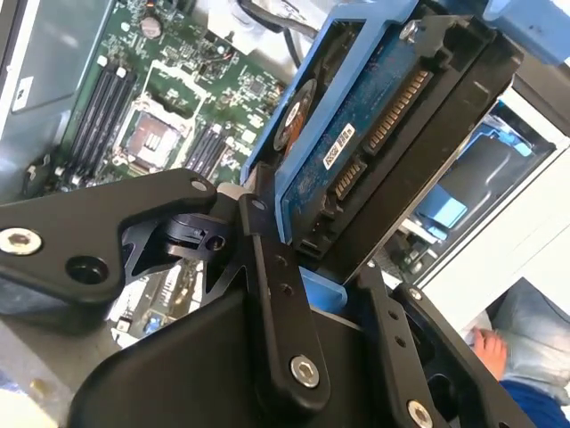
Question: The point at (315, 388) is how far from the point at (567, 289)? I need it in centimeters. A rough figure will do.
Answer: 95 cm

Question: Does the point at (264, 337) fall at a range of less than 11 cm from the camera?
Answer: yes

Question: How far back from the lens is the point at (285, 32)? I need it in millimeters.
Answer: 379 mm

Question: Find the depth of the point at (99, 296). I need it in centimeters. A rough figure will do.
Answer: 7 cm

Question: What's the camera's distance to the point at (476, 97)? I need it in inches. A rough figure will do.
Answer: 4 in

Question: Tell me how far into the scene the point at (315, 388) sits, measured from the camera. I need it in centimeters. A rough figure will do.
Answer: 7 cm

